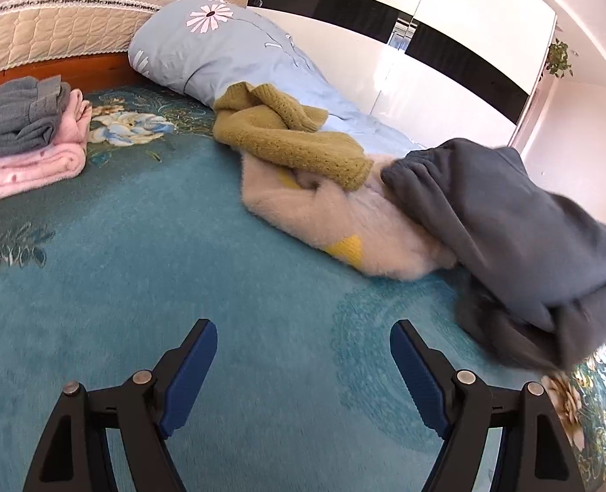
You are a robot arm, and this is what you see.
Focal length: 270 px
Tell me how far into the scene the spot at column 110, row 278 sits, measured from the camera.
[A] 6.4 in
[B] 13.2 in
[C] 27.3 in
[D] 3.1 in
[A]
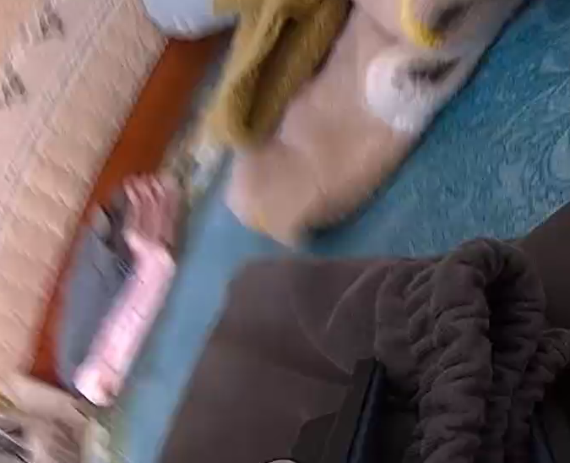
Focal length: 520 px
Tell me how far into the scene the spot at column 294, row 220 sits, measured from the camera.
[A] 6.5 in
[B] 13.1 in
[B]
